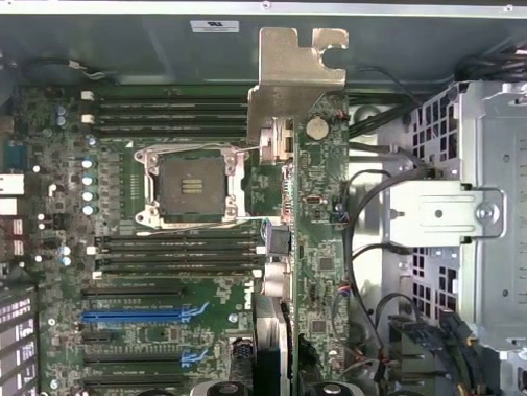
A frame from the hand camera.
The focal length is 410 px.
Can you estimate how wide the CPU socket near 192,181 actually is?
~85 millimetres
